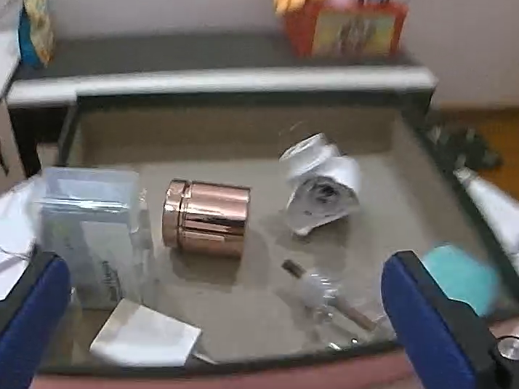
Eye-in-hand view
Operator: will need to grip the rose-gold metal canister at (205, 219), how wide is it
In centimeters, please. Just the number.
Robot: 5.0
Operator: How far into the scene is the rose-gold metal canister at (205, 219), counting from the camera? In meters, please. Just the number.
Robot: 0.261
